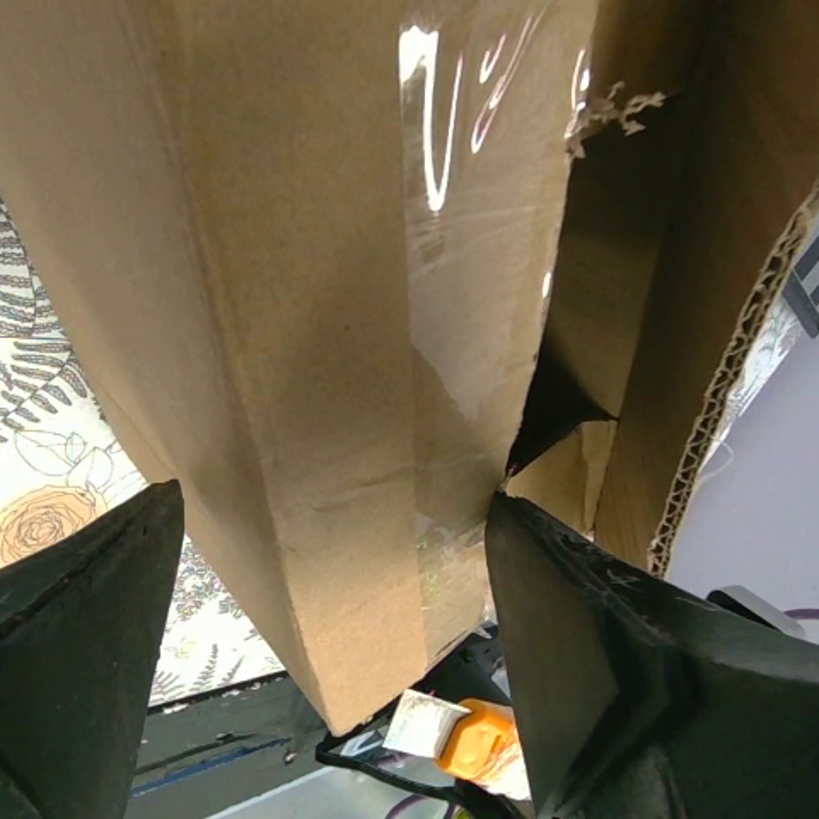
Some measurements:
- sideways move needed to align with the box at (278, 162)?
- left: 0.005 m
